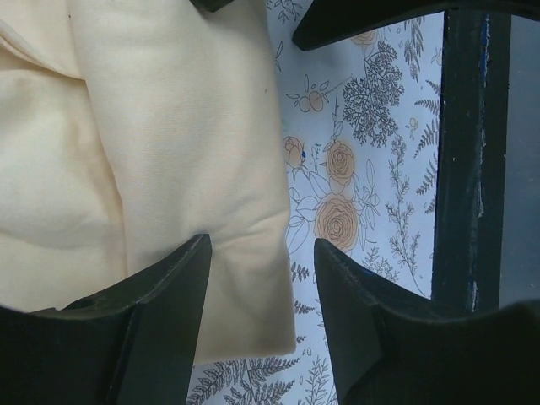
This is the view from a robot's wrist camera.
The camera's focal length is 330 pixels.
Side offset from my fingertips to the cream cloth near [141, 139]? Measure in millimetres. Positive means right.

-43

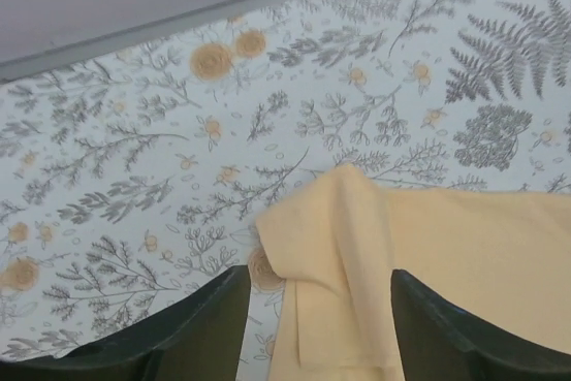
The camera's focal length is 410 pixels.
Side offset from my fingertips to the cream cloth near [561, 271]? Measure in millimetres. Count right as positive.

+193

